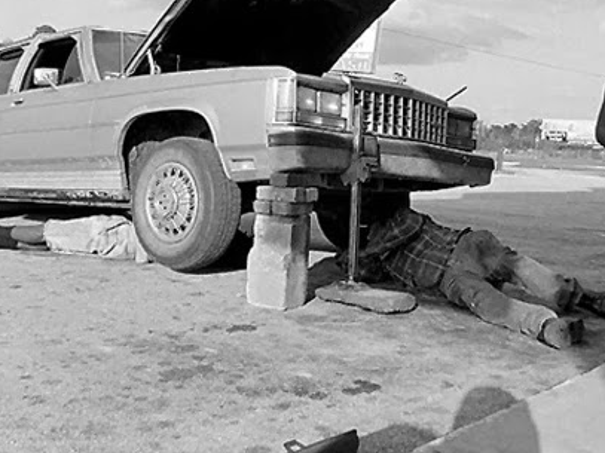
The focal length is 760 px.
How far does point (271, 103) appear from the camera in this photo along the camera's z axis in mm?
4194

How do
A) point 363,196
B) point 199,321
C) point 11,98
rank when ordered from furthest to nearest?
point 11,98 > point 363,196 > point 199,321

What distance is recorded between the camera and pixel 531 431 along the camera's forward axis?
2441 millimetres

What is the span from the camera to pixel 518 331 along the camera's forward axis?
4.06 m

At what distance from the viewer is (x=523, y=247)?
24.9ft

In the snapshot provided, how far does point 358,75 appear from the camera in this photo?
503 cm

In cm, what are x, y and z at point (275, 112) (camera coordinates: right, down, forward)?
(-15, -63, 418)

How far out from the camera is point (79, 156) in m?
5.70

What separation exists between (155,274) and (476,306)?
225 cm

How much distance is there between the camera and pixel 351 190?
4.67 metres

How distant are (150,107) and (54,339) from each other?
190cm

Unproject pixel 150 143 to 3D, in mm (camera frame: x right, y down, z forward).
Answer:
(-1051, -581, 5364)

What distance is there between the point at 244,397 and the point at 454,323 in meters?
1.72

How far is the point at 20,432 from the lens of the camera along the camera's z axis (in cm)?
256

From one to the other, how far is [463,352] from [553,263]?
3312 millimetres

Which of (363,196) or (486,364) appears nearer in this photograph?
(486,364)

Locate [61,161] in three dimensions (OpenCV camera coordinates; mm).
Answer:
(-1817, -498, 5883)

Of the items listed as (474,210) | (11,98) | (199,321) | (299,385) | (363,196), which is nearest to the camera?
(299,385)

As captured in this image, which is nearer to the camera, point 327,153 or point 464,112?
point 327,153

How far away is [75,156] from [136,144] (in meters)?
0.59

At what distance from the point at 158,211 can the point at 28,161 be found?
1.79 metres

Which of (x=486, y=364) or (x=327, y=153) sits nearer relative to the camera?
(x=486, y=364)

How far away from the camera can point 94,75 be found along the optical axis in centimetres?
576
